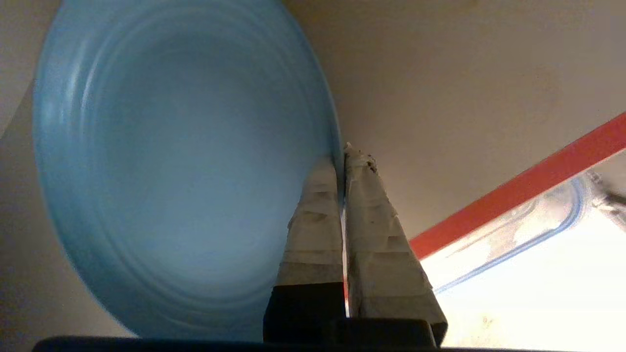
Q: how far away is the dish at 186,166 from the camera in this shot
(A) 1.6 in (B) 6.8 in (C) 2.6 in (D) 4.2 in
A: B
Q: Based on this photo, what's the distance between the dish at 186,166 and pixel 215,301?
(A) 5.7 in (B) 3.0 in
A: B
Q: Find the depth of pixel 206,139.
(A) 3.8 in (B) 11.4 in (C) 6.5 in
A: C
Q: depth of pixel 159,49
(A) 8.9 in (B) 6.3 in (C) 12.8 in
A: B
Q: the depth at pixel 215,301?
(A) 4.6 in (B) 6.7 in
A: B
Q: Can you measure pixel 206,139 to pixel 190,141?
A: 0.4 in
